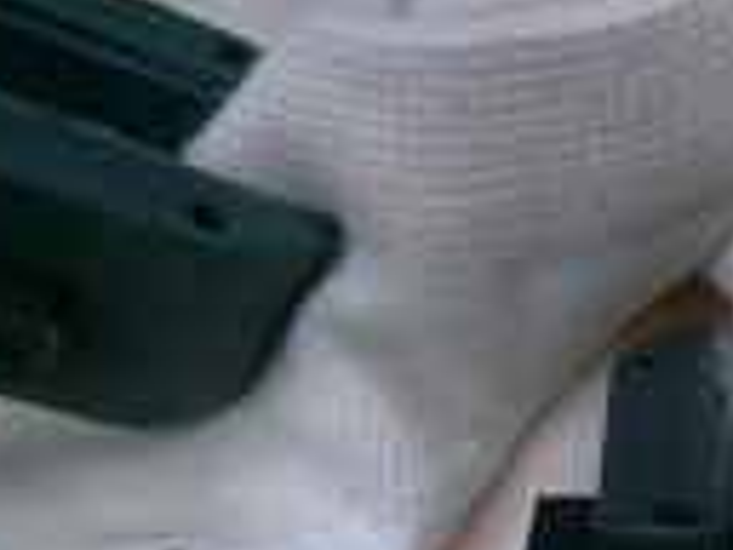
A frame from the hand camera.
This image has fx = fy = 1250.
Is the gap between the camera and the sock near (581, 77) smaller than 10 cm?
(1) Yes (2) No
1
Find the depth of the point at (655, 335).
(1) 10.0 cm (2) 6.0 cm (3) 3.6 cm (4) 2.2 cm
1
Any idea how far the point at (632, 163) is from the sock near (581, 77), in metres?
0.007 m
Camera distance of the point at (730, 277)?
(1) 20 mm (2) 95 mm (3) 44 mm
2
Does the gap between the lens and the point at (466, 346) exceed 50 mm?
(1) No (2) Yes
2
